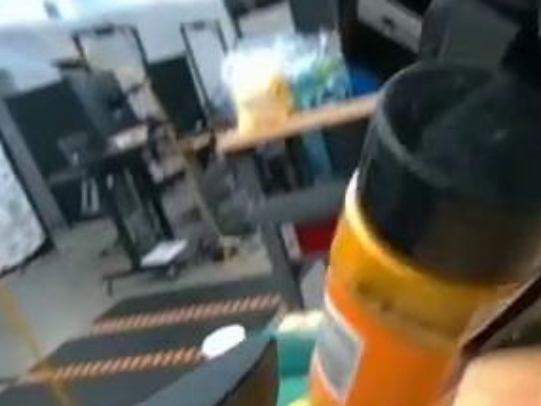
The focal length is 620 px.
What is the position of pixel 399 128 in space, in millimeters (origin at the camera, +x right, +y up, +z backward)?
(23, 14, -111)

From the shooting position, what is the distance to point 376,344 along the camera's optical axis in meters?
0.130

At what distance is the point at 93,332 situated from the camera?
382.7cm

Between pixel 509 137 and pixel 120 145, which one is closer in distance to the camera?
pixel 509 137

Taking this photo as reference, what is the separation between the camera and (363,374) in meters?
0.136

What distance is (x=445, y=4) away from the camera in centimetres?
17.1

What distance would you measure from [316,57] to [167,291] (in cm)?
227.4

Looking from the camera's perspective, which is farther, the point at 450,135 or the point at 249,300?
the point at 249,300

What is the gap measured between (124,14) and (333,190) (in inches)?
139.74

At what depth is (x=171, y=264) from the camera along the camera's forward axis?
4.509 meters

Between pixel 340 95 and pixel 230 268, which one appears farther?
pixel 230 268

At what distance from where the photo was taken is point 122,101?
14.413ft

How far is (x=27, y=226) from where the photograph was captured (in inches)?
243.41

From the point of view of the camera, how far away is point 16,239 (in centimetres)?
606.1

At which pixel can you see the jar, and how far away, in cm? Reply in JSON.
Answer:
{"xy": [428, 277], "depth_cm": 11.4}

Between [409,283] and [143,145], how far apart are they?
429.5cm

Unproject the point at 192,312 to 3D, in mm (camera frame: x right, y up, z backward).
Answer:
(-442, -637, -3639)

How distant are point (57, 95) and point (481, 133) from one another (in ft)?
19.309
